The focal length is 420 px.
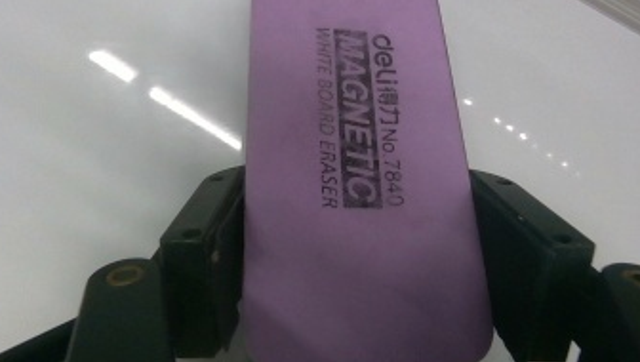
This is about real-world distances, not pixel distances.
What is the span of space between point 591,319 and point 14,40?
151 mm

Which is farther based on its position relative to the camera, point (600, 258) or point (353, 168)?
point (600, 258)

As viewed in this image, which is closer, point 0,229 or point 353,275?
point 353,275

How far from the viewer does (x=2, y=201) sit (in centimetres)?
10.0

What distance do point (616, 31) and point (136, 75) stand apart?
0.184m

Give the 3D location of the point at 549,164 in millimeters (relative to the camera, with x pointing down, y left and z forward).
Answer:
(-5, -77, 139)

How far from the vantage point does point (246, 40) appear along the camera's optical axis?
13.1 cm

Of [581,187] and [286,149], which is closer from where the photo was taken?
[286,149]

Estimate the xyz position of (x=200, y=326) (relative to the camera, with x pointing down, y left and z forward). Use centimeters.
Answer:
(2.5, 2.0, 6.9)

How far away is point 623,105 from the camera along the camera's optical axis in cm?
15.6

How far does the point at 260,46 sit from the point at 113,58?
2.25 inches

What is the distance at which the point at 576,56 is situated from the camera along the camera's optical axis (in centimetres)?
16.0

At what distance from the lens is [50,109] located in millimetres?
110

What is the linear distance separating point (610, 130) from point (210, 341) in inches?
6.08

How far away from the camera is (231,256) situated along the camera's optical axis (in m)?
0.075

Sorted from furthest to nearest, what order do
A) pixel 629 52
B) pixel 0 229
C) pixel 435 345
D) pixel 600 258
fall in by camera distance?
pixel 629 52, pixel 600 258, pixel 0 229, pixel 435 345

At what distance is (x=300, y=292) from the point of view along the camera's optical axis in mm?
75

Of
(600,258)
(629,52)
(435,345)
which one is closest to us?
(435,345)

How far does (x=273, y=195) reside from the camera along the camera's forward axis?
79 mm

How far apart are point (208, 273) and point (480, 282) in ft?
0.167

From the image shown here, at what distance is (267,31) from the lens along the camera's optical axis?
0.090 m

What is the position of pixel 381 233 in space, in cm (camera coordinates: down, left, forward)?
(1.0, -1.2, 7.9)

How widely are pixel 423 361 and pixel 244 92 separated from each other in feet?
0.287
